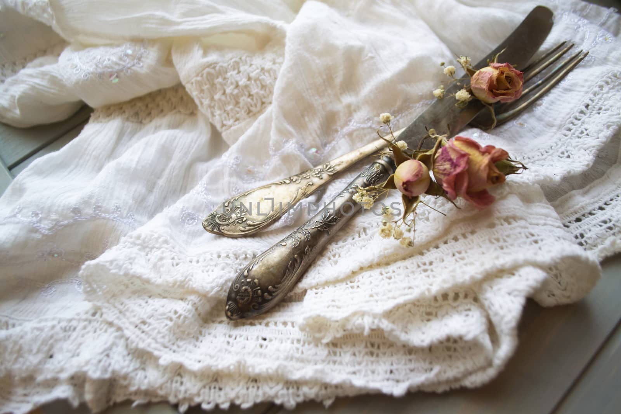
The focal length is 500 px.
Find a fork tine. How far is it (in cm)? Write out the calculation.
Location: (543, 90)
Edge pixels: (496, 125), (588, 52)
Span in the image = sqrt((588 - 496)^2 + (125 - 52)^2) = 117 px
Actual span ≈ 5.7 cm
Depth = focal length * actual span / span in the image = 500 * 5.7 / 117 = 24.4 cm
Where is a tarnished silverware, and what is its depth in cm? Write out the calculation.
Location: (337, 212)
Edge pixels: (227, 311), (550, 28)
Span in the image = sqrt((550 - 227)^2 + (311 - 28)^2) = 429 px
Actual span ≈ 18.3 cm
Depth = focal length * actual span / span in the image = 500 * 18.3 / 429 = 21.3 cm
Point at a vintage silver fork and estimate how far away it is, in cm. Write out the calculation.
Location: (314, 178)
Edge pixels: (205, 227), (587, 54)
Span in the image = sqrt((587 - 205)^2 + (227 - 54)^2) = 419 px
Actual span ≈ 19.4 cm
Depth = focal length * actual span / span in the image = 500 * 19.4 / 419 = 23.2 cm
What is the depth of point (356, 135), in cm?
24.6
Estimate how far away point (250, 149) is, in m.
0.25
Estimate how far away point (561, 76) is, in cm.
24.6
